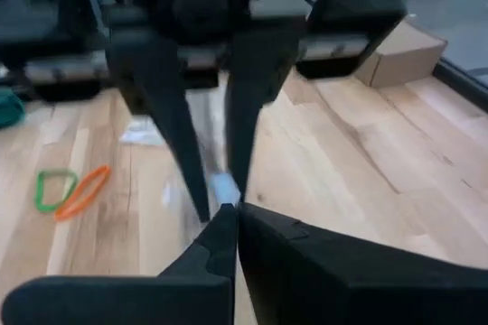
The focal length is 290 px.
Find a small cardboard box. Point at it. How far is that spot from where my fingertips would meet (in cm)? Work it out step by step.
Where the fingertips would meet: pixel (235, 213), depth ~ 10.9 cm
Small cardboard box: pixel (401, 62), depth ~ 41.2 cm
Forward = object depth - fingertip depth = 41.2 - 10.9 = 30.3 cm
Right of the fingertips ~ 26.6 cm
Down from the fingertips ~ -16.3 cm
Total distance = sqrt(forward**2 + right**2 + down**2) = sqrt(30.3**2 + 26.6**2 + (-16.3)**2) = 43.5 cm
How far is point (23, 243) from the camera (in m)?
0.294
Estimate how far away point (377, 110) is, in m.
0.396
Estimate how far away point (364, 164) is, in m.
0.332
